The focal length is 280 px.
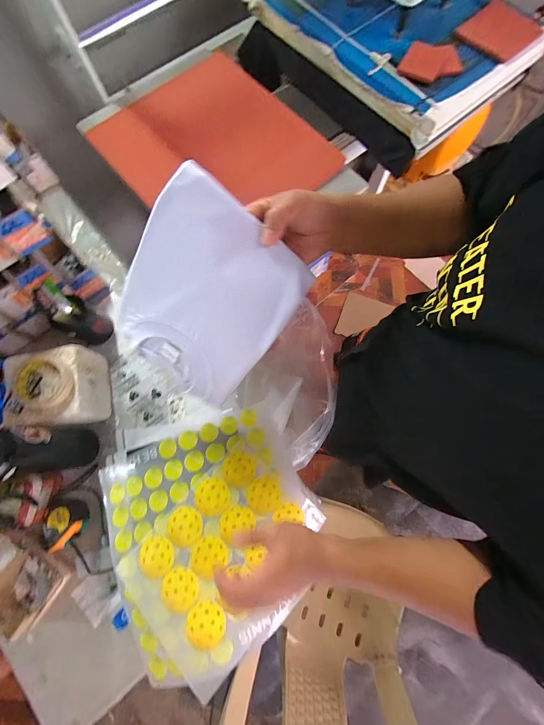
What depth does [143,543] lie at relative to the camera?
0.47 meters

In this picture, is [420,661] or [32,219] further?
[420,661]

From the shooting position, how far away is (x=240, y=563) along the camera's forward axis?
453 mm

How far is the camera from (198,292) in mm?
327

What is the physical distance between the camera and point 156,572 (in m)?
0.46

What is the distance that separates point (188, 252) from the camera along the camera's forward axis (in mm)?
307

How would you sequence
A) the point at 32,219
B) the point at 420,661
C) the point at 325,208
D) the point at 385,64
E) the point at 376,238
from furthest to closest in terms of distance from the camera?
the point at 420,661 → the point at 385,64 → the point at 32,219 → the point at 376,238 → the point at 325,208

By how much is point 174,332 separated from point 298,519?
384 mm

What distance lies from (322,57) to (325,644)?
1493 mm

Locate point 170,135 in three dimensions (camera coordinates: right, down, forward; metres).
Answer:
(-0.226, -0.504, 0.624)

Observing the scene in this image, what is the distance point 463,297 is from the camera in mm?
251

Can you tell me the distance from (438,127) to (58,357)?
90.5 centimetres

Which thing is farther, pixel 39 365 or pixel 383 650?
pixel 383 650

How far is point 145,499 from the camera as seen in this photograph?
49.6cm

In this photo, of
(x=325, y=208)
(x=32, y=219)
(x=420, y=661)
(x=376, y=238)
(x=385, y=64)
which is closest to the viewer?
(x=325, y=208)

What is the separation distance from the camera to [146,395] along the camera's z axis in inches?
24.51

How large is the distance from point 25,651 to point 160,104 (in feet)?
3.65

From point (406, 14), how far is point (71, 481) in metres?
1.22

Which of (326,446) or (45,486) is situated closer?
(45,486)

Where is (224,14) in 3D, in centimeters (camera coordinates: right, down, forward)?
(-13.8, -100.8, 81.2)

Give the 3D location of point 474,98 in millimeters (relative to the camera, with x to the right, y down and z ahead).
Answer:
(447, -584, 620)

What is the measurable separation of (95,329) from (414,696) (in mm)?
1666

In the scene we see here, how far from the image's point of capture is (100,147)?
616 millimetres
